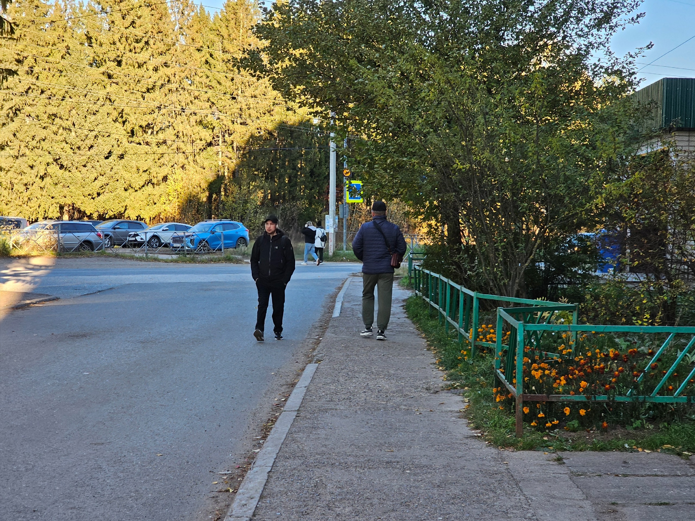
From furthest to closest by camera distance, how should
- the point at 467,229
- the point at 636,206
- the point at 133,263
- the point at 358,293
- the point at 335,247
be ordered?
the point at 335,247 > the point at 133,263 > the point at 358,293 > the point at 467,229 > the point at 636,206

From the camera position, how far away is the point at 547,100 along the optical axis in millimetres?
9289

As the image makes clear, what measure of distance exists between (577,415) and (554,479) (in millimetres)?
1184

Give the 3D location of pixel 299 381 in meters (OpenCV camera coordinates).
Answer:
(-0.50, 1.25, 7.44)

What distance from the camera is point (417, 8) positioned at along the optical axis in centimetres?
1173

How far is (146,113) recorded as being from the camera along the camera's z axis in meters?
49.8

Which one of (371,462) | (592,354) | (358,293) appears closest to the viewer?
(371,462)

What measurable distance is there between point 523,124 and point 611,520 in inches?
212

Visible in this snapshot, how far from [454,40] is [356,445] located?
24.4 ft

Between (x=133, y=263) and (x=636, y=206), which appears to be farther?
(x=133, y=263)

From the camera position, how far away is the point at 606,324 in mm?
7492

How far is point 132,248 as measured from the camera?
35844mm

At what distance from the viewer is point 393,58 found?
11.0 meters

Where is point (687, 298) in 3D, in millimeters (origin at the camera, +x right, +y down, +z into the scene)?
(3632, 410, 7660)

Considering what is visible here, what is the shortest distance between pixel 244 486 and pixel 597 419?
2.75 m

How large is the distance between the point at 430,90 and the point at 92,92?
147 ft

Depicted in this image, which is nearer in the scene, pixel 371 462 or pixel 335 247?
pixel 371 462

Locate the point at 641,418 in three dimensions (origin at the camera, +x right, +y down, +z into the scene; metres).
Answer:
(2.22, 1.19, 5.43)

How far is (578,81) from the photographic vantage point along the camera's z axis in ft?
33.5

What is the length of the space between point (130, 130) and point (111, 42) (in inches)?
235

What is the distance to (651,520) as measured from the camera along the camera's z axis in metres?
3.79

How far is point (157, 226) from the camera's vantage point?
3966 cm

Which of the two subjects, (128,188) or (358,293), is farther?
(128,188)
